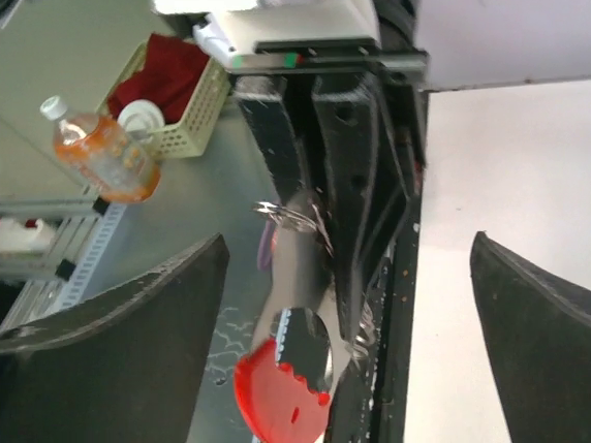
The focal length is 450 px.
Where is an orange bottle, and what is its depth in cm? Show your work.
Location: (94, 146)
Endpoints: (77, 170), (118, 125)
Span in the image = sqrt((118 - 77)**2 + (170 - 125)**2) = 61 px
Actual span ~ 9.0 cm
Distance = focal length * actual span / span in the image = 450 * 9.0 / 61 = 66.4 cm
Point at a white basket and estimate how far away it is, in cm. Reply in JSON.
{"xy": [179, 140], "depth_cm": 74.2}
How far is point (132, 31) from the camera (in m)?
0.95
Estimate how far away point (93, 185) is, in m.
0.71
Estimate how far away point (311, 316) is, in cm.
17.7
